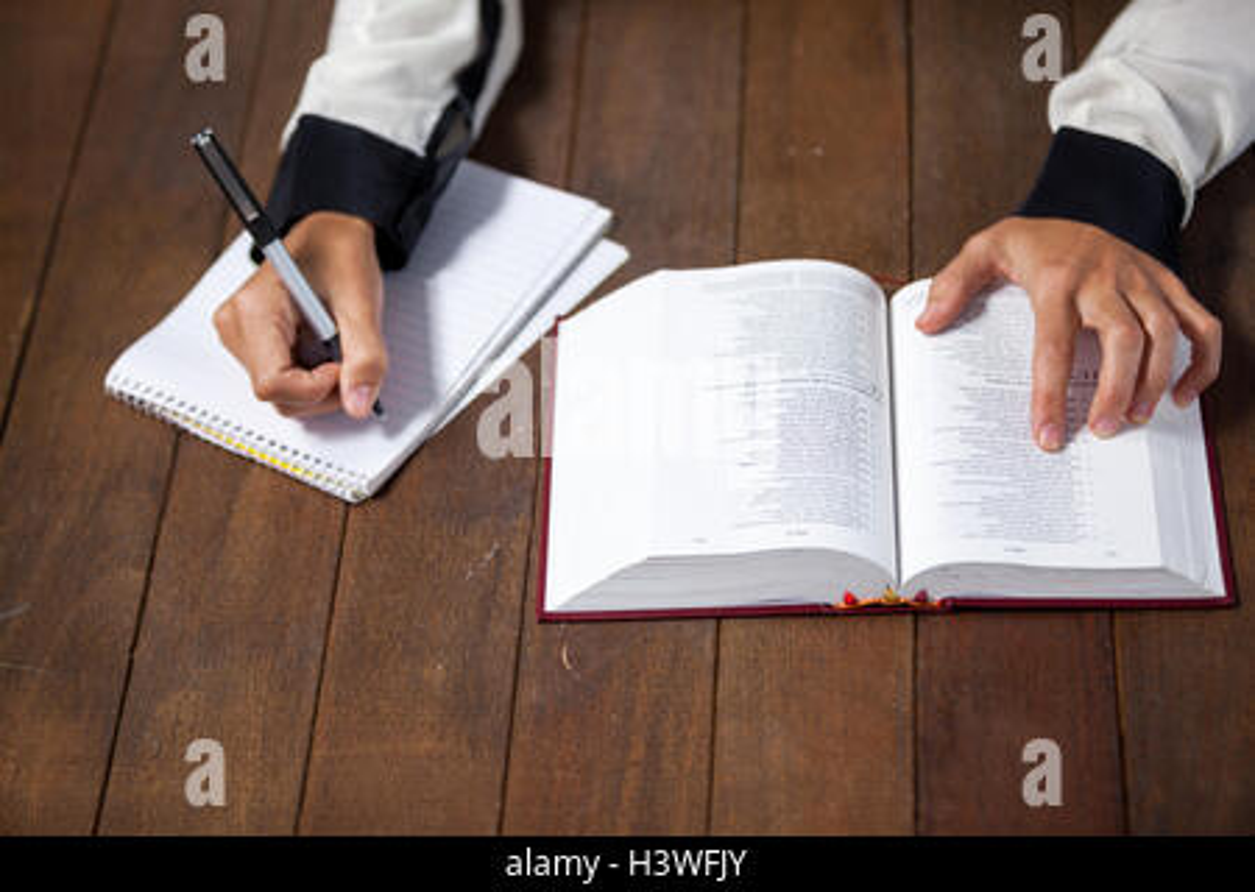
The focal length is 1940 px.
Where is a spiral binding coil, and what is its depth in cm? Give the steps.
Location: (238, 439)
Edges: (107, 380), (369, 494)
Size in the image = √((369 - 107)² + (494 - 380)²) = 286 px
Real size ≈ 12.7 cm
Distance = focal length × real size / size in the image = 1940 × 12.7 / 286 = 86.1 cm
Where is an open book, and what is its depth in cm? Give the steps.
Location: (846, 461)
Edges: (556, 427), (1214, 500)
Size in the image = √((1214 - 556)² + (500 - 427)²) = 662 px
Real size ≈ 27.6 cm
Distance = focal length × real size / size in the image = 1940 × 27.6 / 662 = 80.9 cm
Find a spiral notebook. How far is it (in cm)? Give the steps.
Location: (425, 330)
Edges: (163, 419), (609, 224)
Size in the image = √((609 - 163)² + (419 - 224)²) = 487 px
Real size ≈ 22.4 cm
Distance = focal length × real size / size in the image = 1940 × 22.4 / 487 = 89.2 cm
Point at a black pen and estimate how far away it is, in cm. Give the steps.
Location: (271, 246)
Edges: (202, 132), (380, 416)
Size in the image = √((380 - 202)² + (416 - 132)²) = 335 px
Real size ≈ 13.8 cm
Distance = focal length × real size / size in the image = 1940 × 13.8 / 335 = 79.9 cm
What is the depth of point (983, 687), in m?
0.81
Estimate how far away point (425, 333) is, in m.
0.89
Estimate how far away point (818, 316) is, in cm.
82.7
